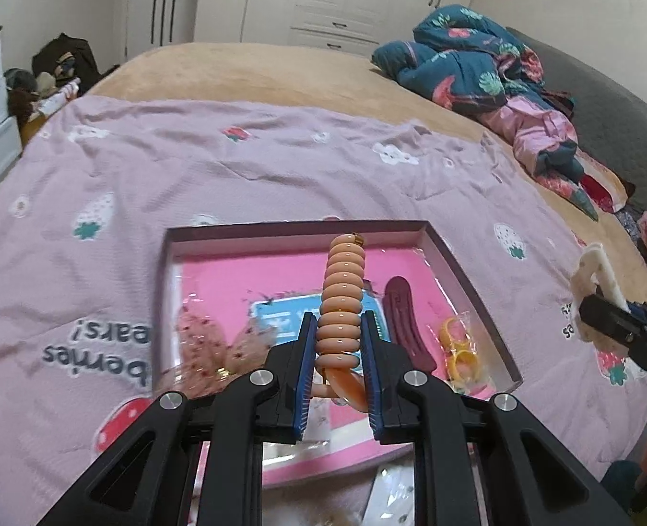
[request] What is the distance between the spot at pixel (95, 336) and the spot at pixel (269, 294), measured point to point? Use cm. Just the number.
[reply] 17.4
[request] What is the distance between the spot at pixel (274, 160) and the spot at pixel (326, 138), measured point to point? Use cm. Just the number.
[reply] 12.5
[request] What is the distance between the spot at pixel (180, 156) and the spot at pixel (310, 499), measured point to point? Use cm. Just the number.
[reply] 42.8
[request] Where along the depth axis is the spot at pixel (269, 294), counting from the camera? Use cm. Just the number.
[reply] 27.6
[request] Please report how much more distance separates the camera from the spot at pixel (326, 138) than from the spot at pixel (274, 160). Use cm. Just the number.
[reply] 7.4
